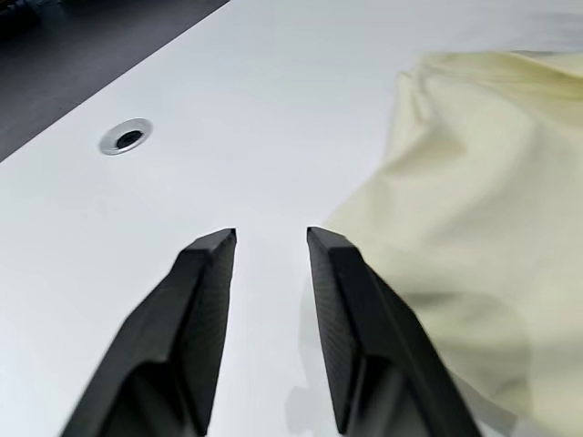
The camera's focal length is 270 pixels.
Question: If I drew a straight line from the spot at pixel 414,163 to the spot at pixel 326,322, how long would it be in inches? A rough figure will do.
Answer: 6 inches

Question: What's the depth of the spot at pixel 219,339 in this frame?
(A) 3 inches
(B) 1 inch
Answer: A

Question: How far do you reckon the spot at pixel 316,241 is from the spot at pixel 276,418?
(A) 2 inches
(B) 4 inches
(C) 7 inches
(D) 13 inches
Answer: B

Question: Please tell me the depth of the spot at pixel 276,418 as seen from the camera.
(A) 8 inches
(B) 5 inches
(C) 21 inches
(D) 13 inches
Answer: B

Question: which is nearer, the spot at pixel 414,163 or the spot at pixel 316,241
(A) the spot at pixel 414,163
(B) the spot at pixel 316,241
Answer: B

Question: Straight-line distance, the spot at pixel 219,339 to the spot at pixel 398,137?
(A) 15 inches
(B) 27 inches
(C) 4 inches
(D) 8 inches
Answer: D

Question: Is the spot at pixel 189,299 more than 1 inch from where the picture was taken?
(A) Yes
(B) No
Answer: A

